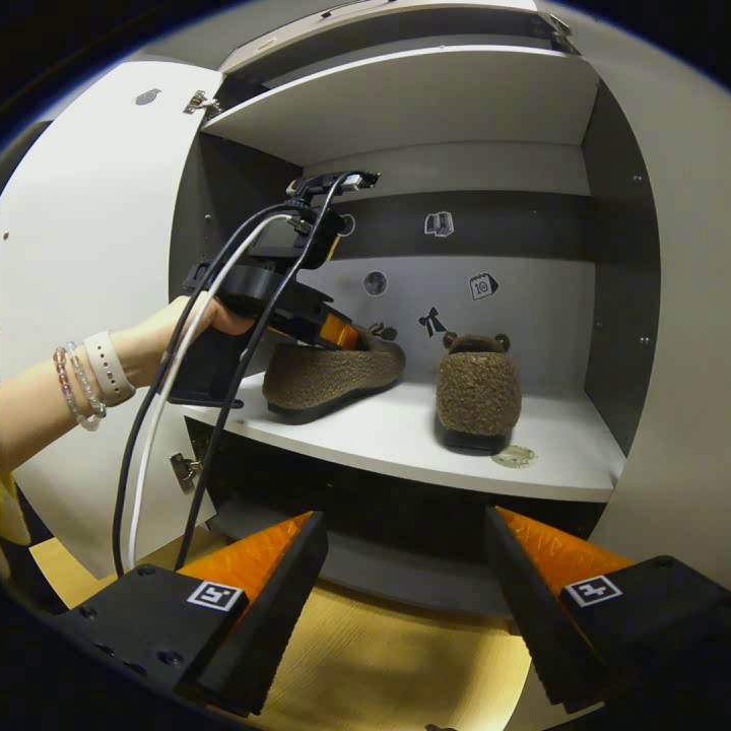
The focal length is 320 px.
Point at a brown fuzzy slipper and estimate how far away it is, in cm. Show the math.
Pixel: (477, 387)
Edges: (436, 390), (520, 394)
Size in the image = √((520 − 436)² + (394 − 390)²) = 84 px
Real size ≈ 6.8 cm
Distance = focal length × real size ÷ size in the image = 320 × 6.8 ÷ 84 = 25.9 cm
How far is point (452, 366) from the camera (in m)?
0.249
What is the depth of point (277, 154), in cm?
40.9
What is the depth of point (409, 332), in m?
0.504
